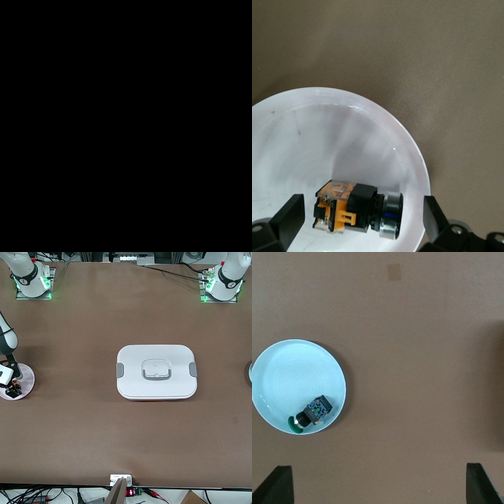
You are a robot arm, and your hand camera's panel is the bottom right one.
**Question:** How far is the green-capped switch at pixel (313,413) from my fingertips (centimeters)? No need to be exact. Number only.
**Answer:** 41

